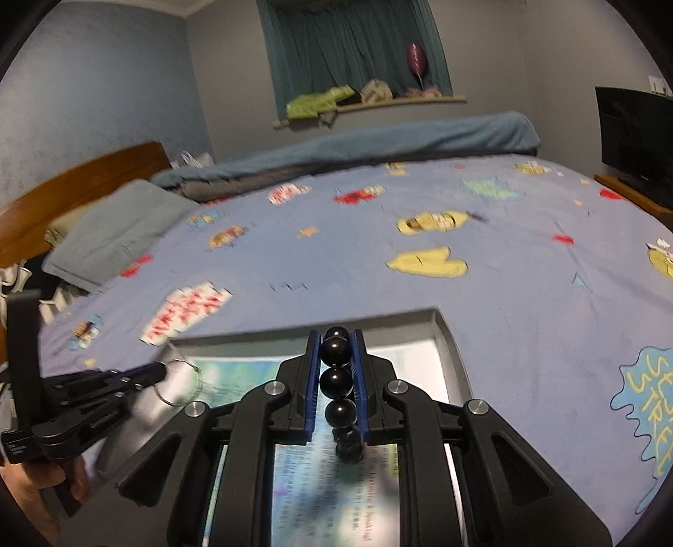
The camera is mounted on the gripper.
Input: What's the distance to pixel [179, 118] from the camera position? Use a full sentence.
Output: Seen from the camera, pixel [179, 118] lies at a depth of 61 inches.
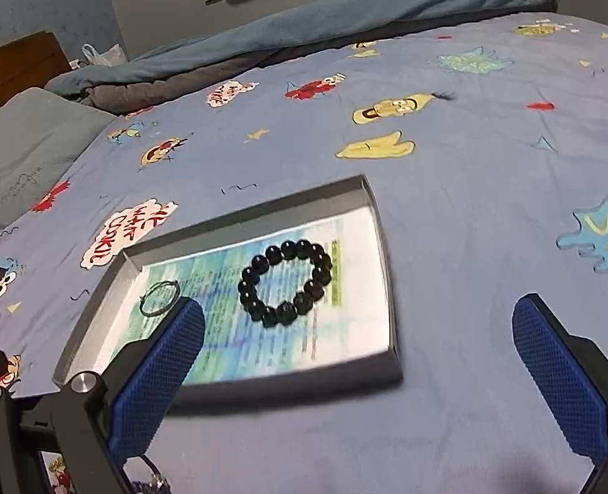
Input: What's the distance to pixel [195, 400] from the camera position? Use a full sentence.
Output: Seen from the camera, pixel [195, 400] lies at a depth of 9 inches.
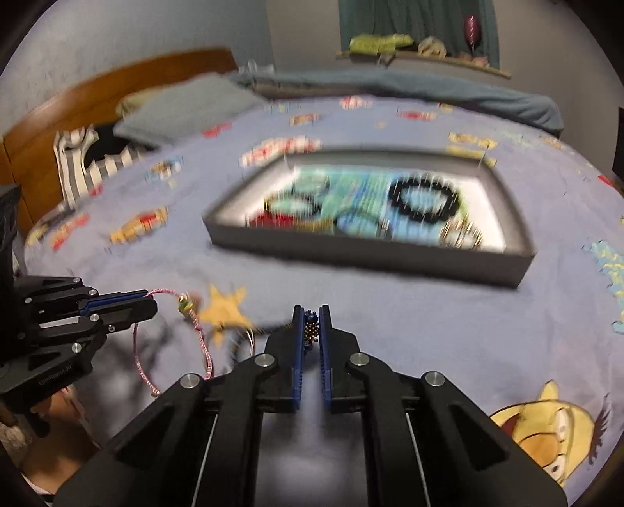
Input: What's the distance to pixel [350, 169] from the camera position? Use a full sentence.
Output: Seen from the camera, pixel [350, 169] lies at a depth of 13 inches.
